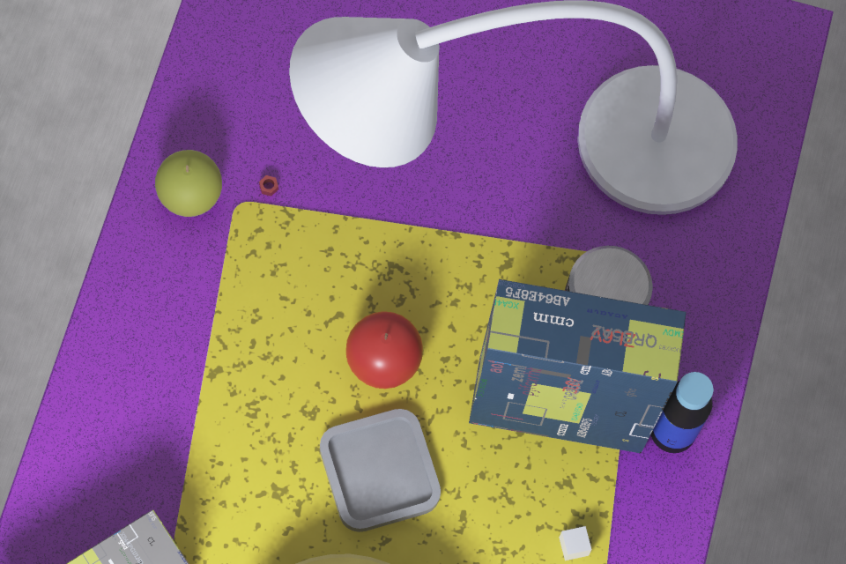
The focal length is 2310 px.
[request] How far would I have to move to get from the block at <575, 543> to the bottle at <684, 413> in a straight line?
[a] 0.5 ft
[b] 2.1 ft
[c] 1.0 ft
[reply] a
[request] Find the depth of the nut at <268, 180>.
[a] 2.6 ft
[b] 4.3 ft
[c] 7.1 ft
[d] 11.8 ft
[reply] c
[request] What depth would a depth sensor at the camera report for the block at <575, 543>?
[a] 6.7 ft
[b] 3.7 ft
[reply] a
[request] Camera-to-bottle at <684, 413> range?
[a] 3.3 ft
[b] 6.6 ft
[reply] b
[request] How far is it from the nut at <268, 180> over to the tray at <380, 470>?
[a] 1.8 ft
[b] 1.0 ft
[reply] b
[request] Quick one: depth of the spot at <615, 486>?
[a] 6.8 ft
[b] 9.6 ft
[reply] a
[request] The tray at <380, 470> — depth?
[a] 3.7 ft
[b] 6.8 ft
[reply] b
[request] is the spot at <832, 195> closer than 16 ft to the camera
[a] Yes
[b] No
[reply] a
